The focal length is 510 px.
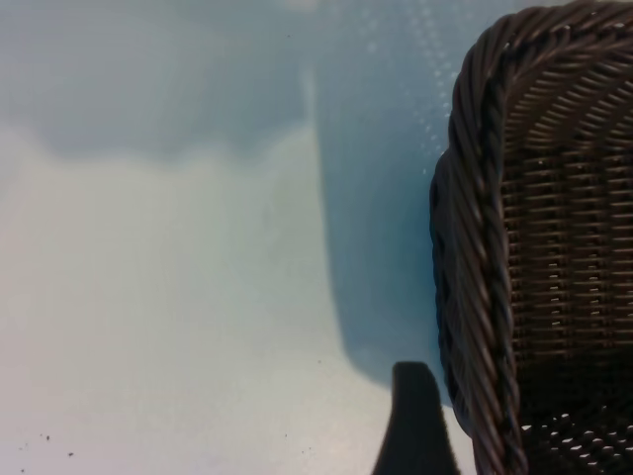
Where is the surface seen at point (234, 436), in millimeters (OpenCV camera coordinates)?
(-54, 131, 316)

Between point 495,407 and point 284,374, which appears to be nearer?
point 495,407

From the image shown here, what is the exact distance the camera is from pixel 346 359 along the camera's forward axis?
13.10 inches

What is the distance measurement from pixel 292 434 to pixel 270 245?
0.120m

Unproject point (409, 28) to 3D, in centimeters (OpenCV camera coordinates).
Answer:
(5.8, -13.2, 34.4)

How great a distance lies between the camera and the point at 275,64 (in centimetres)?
32.3

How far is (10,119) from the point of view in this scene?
289mm

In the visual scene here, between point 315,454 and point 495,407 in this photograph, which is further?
point 315,454

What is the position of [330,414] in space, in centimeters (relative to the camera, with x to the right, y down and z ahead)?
(0.5, 12.2, 33.0)

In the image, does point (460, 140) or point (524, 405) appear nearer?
point (460, 140)

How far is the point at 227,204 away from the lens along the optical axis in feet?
1.034

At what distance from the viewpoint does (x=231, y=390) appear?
31.5 centimetres

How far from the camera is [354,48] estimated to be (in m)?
0.335

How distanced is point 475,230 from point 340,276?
118 mm

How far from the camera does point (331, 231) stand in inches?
13.01

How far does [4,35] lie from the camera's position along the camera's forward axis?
0.288 m

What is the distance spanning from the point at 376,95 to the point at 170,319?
0.193 m

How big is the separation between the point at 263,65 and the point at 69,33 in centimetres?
11.2

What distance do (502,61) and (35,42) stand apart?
0.835ft

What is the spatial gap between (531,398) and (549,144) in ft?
0.551

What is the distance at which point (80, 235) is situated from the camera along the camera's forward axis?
0.297 m
